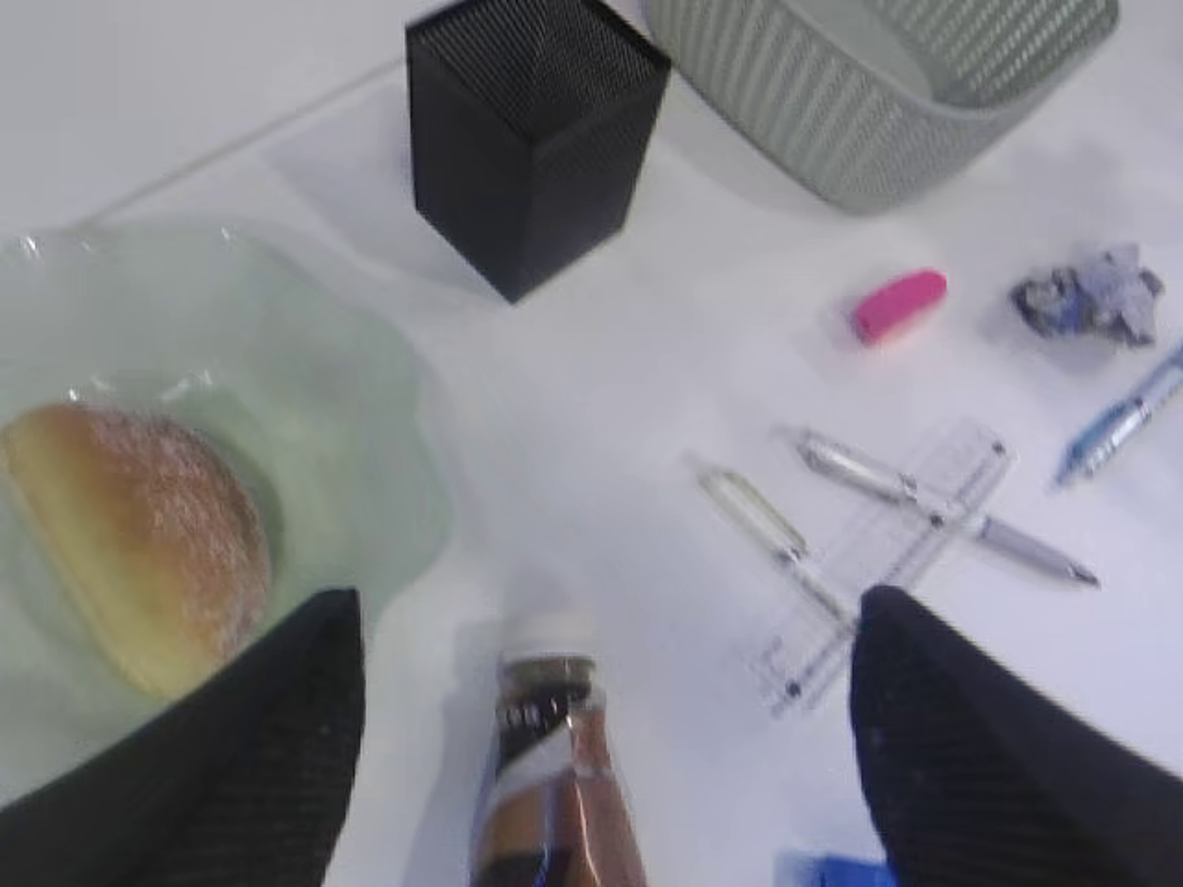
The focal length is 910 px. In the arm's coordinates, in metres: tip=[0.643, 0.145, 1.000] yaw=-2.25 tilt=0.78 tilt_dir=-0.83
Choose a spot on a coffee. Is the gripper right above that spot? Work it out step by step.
Coffee: pixel (555, 778)
Going straight down, the gripper lands at: (510, 738)
Offset right in the image ≈ 0.014 m
Offset up in the image ≈ -0.012 m
Image right, in the arm's axes = (cos(yaw), sin(yaw)) = (cos(-2.25), sin(-2.25)) = (-0.628, -0.778)
Image up, in the arm's axes = (-sin(yaw), cos(yaw)) = (0.778, -0.628)
Move = offset right × image right + offset up × image up = 0.014 × (-0.628, -0.778) + (-0.012) × (0.778, -0.628) = (-0.018, -0.003) m
Target = tip + move = (0.643, 0.145) + (-0.018, -0.003) = (0.625, 0.142) m
Distance to move = √((-0.018)² + (-0.003)²) = 0.018 m
Lined up (within 0.02 m)? 0.018 < 0.02, so yes
